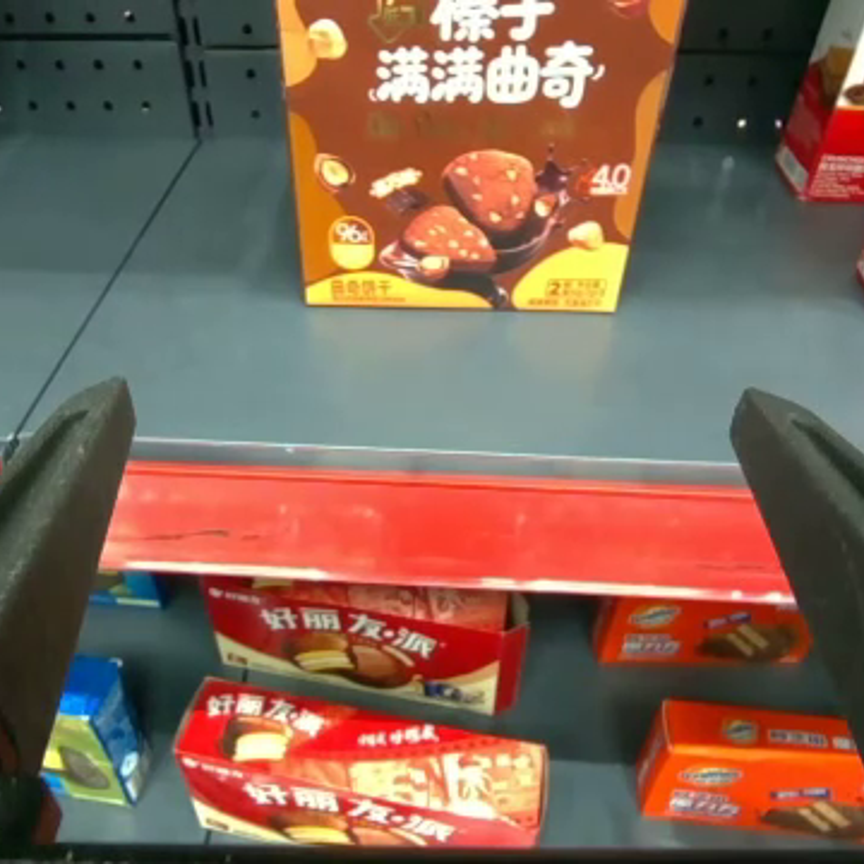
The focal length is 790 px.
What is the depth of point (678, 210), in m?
0.422
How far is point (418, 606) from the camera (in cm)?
59.4
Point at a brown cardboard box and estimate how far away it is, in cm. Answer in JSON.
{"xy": [476, 145], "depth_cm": 29.5}
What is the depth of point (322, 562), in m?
0.288
